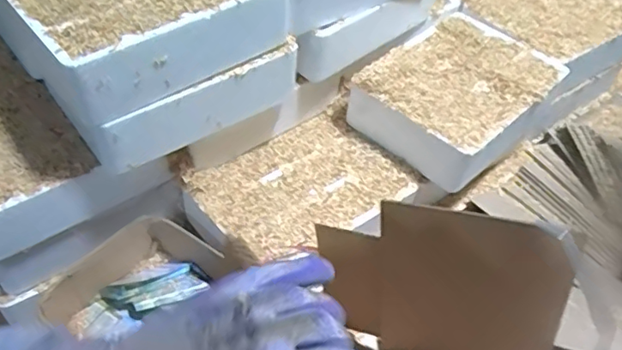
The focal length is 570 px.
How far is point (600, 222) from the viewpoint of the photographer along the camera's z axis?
2.601ft

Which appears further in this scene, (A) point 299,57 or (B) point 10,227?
(A) point 299,57

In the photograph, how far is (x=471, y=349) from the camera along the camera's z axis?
638mm

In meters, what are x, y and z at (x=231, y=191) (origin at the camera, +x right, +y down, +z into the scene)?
(-0.098, 0.021, 0.684)

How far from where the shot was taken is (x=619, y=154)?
2.765 feet

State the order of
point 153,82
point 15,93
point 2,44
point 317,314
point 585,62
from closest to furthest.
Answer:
point 317,314 < point 153,82 < point 15,93 < point 2,44 < point 585,62

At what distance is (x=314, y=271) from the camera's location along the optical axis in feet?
1.06

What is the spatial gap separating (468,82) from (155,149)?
40.2cm

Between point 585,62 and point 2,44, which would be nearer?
point 2,44

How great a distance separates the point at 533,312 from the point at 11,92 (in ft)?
2.06

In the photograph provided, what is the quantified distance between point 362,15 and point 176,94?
0.26 metres

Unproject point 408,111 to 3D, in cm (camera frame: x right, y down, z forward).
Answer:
(11.7, -7.5, 69.9)

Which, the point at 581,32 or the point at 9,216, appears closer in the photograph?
the point at 9,216

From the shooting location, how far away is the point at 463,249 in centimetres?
55.9

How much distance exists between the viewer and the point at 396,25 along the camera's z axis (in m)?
0.77

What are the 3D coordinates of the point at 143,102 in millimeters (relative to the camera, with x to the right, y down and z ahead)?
(-163, -69, 552)

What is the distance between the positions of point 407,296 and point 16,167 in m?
0.44

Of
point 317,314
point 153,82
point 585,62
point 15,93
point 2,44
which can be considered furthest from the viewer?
point 585,62

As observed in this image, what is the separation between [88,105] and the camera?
1.705ft

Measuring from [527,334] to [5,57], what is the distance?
689 millimetres

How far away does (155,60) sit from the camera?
53.2cm

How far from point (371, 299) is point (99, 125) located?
35.1 centimetres

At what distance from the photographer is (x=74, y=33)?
0.51 meters
